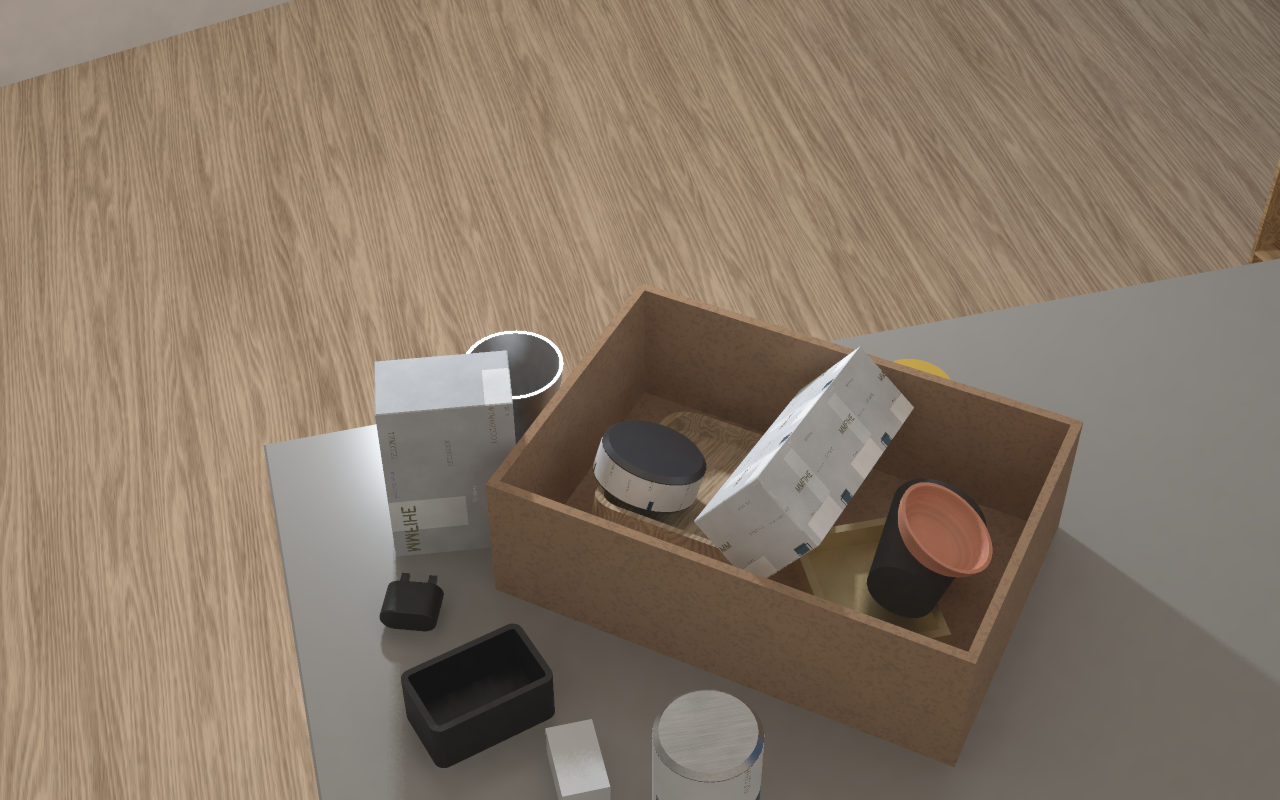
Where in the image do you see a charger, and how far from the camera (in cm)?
(412, 604), 135.5 cm

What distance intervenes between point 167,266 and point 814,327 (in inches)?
45.66

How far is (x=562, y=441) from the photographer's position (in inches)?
55.39

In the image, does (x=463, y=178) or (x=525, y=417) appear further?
(x=463, y=178)

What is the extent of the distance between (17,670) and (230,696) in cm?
31.4

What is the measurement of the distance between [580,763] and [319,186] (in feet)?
7.433

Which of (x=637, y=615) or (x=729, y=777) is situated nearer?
(x=729, y=777)

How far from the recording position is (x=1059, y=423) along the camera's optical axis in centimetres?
135.9

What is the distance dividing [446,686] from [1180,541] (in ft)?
1.972

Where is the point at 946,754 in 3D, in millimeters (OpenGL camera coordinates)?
(220, -254, -1267)

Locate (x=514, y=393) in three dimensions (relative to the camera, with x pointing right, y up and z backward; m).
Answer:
(-0.107, 0.006, -1.506)

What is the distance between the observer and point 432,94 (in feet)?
11.662

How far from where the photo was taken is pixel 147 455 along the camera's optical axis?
9.249 ft

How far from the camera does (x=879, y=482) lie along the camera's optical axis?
147.3 centimetres

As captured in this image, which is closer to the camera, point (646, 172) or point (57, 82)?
point (646, 172)

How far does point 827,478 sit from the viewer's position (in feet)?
4.228

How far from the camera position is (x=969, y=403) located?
1388 millimetres

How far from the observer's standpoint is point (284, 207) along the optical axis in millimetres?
3287
